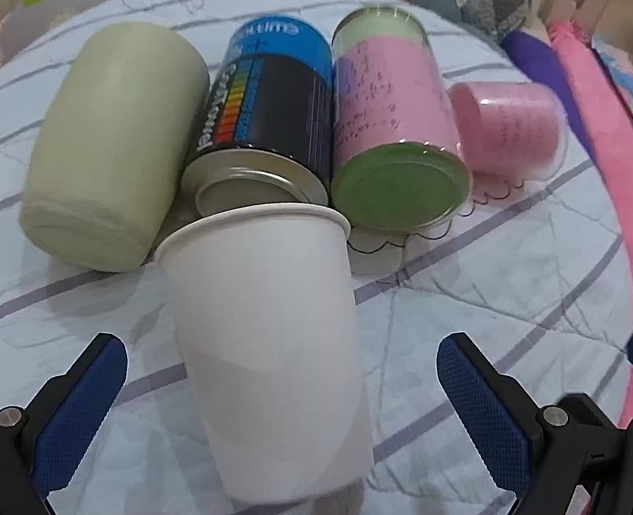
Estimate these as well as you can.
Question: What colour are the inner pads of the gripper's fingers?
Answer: The inner pads of the gripper's fingers are dark blue.

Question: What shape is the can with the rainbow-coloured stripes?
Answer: A cylinder

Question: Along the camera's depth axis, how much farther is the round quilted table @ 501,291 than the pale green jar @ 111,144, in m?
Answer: 0.07

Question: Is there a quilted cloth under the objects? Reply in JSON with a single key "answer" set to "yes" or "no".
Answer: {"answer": "yes"}

